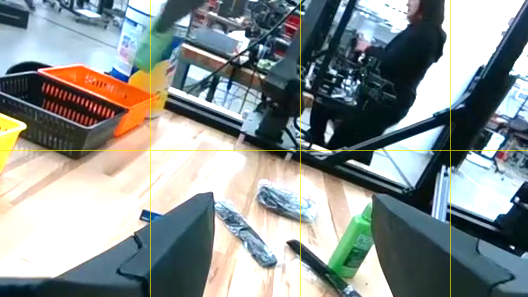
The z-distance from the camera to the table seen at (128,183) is 45 centimetres.
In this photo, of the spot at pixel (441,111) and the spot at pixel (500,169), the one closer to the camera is the spot at pixel (441,111).
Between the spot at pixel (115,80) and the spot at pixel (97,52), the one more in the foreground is the spot at pixel (115,80).
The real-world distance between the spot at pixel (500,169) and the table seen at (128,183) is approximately 411 centimetres.
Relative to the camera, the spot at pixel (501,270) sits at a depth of 6 centimetres.
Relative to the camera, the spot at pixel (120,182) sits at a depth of 44 centimetres.
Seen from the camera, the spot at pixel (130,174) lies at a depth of 47 centimetres.
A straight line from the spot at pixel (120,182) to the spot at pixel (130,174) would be 3 centimetres long.
